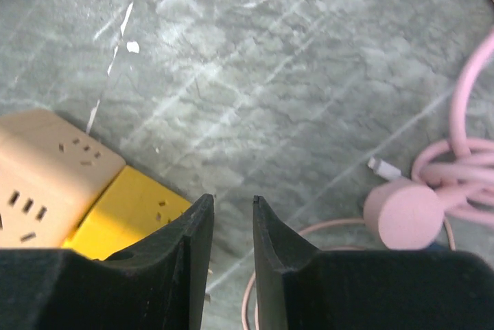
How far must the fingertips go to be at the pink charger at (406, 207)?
8.7 cm
